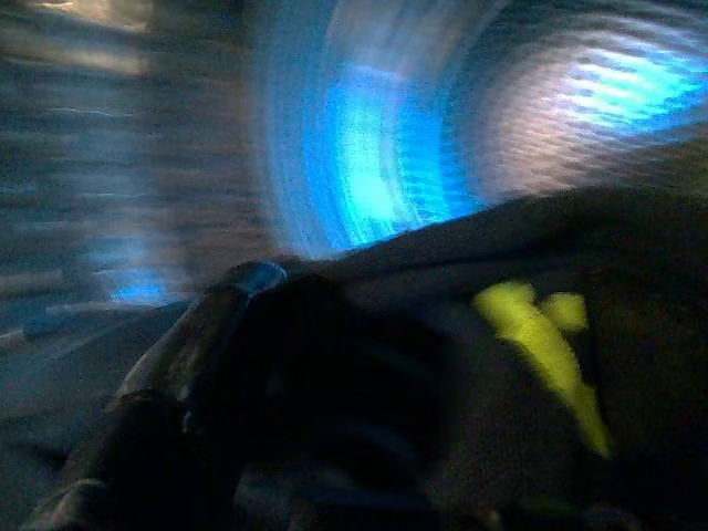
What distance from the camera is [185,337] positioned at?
0.065 m

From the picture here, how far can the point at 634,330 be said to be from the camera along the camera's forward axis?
0.078m

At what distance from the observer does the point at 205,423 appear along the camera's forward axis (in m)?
0.061

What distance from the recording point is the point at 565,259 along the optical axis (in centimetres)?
9.1

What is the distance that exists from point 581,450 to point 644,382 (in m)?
0.015

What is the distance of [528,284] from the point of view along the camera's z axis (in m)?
0.092

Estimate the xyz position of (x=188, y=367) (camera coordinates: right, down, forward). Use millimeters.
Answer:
(-23, 15, 61)

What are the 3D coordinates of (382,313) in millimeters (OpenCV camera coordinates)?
(6, 11, 94)

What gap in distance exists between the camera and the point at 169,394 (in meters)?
0.058

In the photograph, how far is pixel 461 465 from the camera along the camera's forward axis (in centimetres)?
7.5

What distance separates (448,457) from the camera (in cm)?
7.8

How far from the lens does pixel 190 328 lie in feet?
0.223

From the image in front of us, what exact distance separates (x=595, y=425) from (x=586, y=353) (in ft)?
0.042

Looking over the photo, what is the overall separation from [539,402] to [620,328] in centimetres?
2.0

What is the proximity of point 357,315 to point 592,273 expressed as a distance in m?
0.048

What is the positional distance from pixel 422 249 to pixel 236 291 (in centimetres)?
4.0

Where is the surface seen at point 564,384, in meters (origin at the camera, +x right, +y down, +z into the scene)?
(0.039, 0.023, 0.082)
